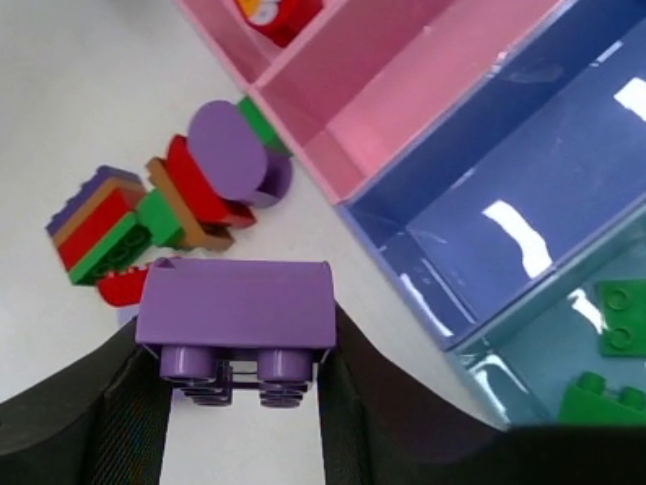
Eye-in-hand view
> So how far away from us is the purple brick located at [236, 301] in this picture?
4.1 in
> Where along the depth axis is the smaller green brick located at [602, 397], counting from the camera?
10.2 in
> Which is nearest the camera out of pixel [256, 458] and pixel [375, 441]?
Pixel [375, 441]
> Identify the one closer to the camera: pixel [44, 432] or pixel [311, 298].
Pixel [44, 432]
> At what distance from the camera does pixel [536, 199] appear?
12.1 in
